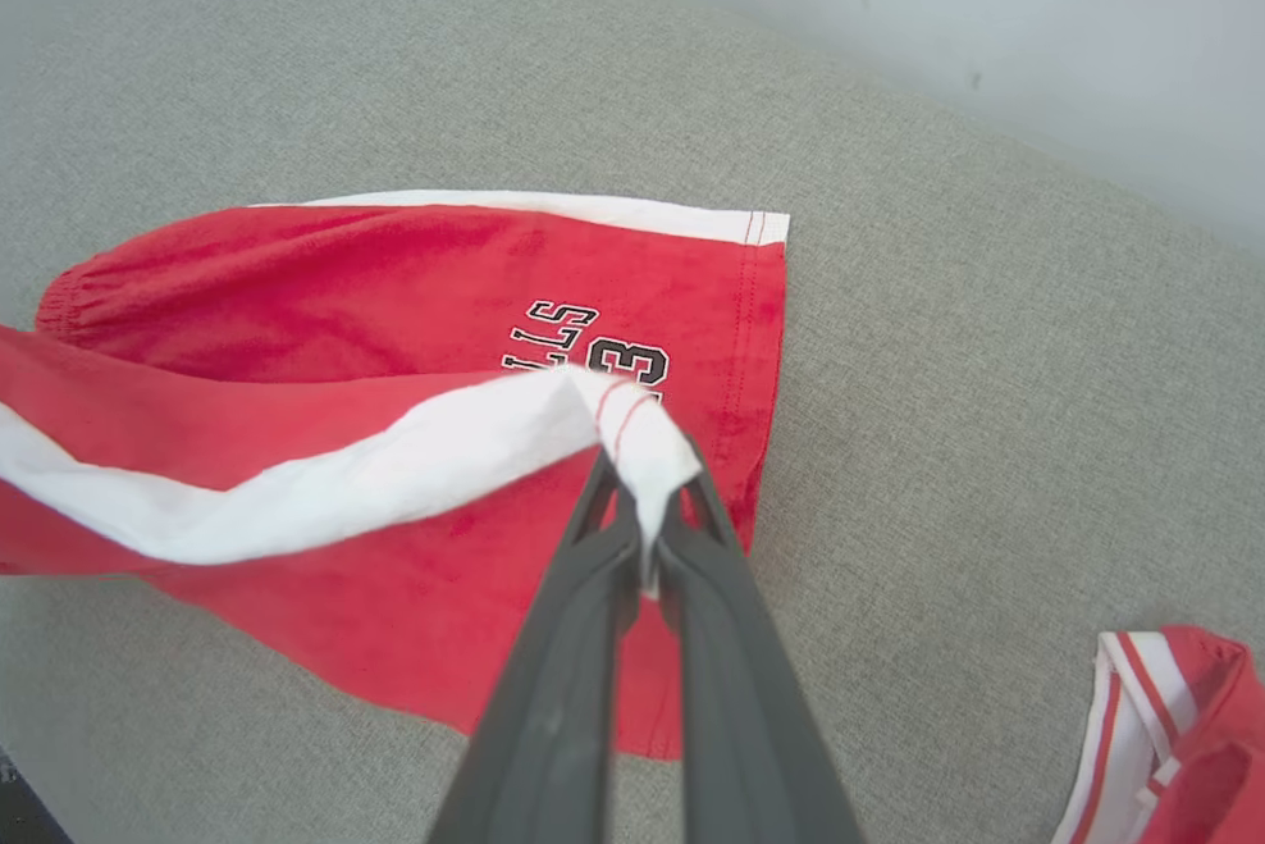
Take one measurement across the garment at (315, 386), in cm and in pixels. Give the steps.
True size ≈ 18.0 cm
Endpoints: (303, 665), (323, 201)
Size in the image = sqrt((323 - 303)^2 + (665 - 201)^2) = 464 px
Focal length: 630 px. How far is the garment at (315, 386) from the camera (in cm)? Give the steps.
Distance from the camera = focal length * true size / size in the image = 630 * 18.0 / 464 = 24.4 cm
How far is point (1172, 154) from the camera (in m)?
0.370
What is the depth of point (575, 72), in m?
0.307
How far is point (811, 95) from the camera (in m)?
0.302
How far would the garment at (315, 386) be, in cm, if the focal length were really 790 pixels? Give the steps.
Distance from the camera = focal length * true size / size in the image = 790 * 18.0 / 464 = 30.6 cm
